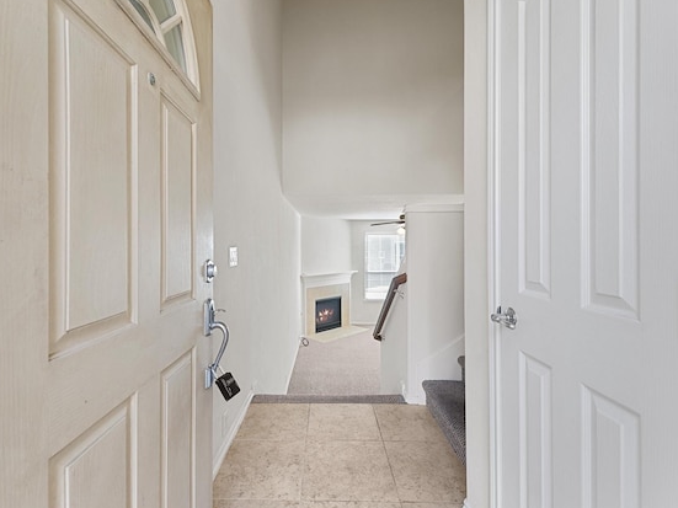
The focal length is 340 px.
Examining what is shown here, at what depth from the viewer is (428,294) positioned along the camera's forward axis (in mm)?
2437

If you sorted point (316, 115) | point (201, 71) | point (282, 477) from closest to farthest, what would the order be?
point (201, 71) → point (282, 477) → point (316, 115)

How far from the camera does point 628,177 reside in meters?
0.73

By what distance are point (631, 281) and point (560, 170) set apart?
1.10 feet

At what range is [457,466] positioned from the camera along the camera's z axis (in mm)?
1773

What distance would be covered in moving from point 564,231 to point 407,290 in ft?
5.19

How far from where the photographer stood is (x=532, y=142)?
1042 millimetres

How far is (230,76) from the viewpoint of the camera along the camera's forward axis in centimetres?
192

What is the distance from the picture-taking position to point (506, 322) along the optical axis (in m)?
1.16

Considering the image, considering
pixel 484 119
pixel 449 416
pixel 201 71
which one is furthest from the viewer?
pixel 449 416

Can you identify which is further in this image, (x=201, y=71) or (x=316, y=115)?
(x=316, y=115)

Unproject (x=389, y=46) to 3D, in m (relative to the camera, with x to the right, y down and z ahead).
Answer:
(0.55, -2.30, 3.80)

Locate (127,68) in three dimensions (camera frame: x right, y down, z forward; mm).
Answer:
(-440, -385, 677)

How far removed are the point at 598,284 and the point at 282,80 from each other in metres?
3.73

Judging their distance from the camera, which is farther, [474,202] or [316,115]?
[316,115]

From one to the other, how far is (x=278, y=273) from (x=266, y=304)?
0.74 metres

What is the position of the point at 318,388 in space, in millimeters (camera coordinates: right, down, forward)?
(-287, 1767, 4423)

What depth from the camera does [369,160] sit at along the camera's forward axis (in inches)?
148

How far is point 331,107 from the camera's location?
146 inches

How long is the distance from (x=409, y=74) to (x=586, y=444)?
12.5 ft

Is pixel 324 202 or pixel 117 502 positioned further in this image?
pixel 324 202

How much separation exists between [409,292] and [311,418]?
1079 mm

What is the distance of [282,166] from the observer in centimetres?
370
